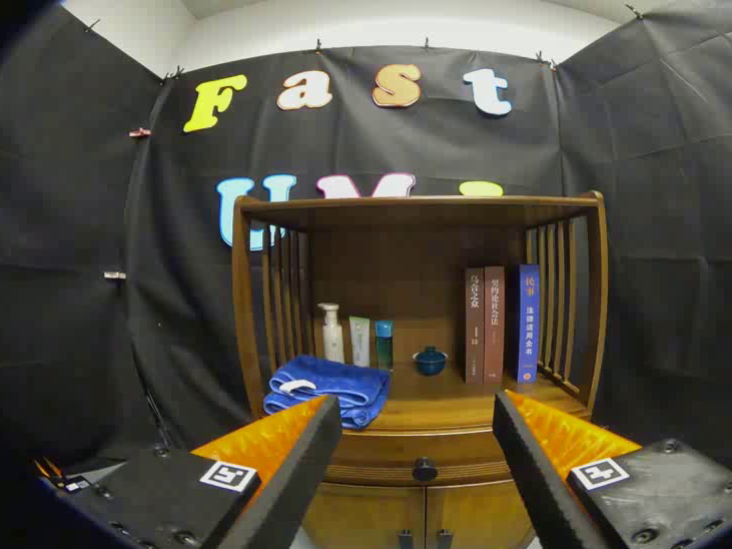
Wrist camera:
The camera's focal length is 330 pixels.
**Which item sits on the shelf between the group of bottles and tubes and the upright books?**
A small dark blue lidded pot sits between them.

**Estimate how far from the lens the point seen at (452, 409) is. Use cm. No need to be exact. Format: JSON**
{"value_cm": 50}

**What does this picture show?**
It shows a gripper with two orange-padded fingers facing a wooden cabinet that holds books, bottles, a small pot and a folded blue towel, with black cloth hung around it.

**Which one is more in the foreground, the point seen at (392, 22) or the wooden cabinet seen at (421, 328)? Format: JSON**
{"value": "wooden cabinet"}

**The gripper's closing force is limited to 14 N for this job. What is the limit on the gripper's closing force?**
The closing force is limited to 14 N.

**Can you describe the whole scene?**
A wooden cabinet with an open shelf stands in front of black cloth, which has large colourful letters on it, some spelling "Fast". The shelf holds a folded blue towel, a few bottles and tubes, a small blue lidded pot and three upright books. Two gripper fingers with orange pads and black-and-white markers reach in from the bottom of the view.

